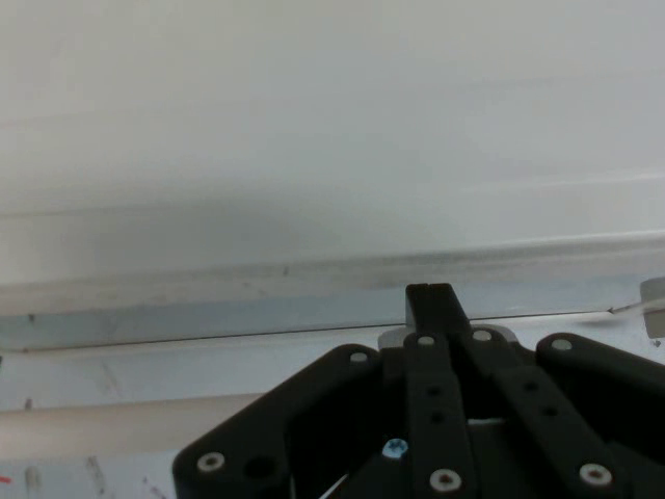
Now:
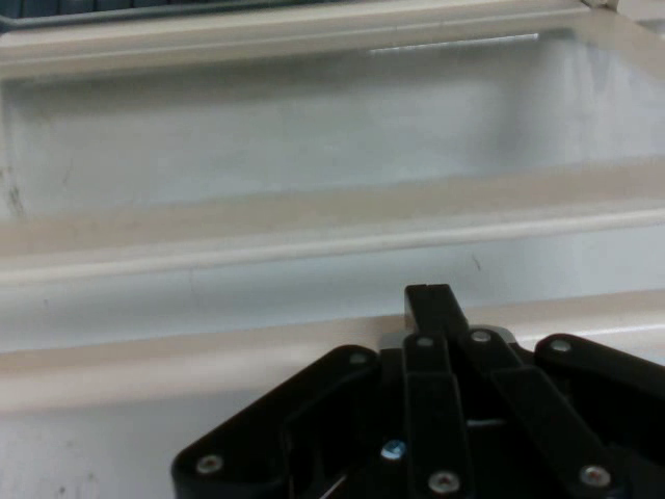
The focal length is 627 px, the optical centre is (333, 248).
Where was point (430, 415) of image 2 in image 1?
on the gripper
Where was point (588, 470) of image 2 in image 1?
on the gripper
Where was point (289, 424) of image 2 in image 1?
on the gripper
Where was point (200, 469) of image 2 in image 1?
on the gripper
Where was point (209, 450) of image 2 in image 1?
on the gripper
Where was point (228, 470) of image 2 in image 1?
on the gripper
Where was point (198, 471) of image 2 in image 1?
on the gripper
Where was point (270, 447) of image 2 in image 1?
on the gripper
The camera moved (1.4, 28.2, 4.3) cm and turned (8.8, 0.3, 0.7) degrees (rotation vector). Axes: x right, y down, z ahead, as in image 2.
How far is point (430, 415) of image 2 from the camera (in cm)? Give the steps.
Same point in image 1: it moves with the camera, so can't triangulate
Depth ≈ 11.0 cm
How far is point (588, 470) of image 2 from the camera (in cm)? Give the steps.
Same point in image 1: it moves with the camera, so can't triangulate
Depth ≈ 9.4 cm
